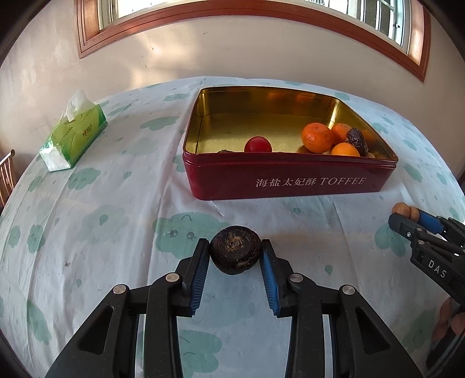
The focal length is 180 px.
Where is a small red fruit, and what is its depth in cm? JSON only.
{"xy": [257, 145], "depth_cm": 17.4}
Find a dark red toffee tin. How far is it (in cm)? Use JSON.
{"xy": [290, 177], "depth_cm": 14.7}
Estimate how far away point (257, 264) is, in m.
0.13
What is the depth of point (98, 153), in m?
0.22
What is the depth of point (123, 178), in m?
0.18
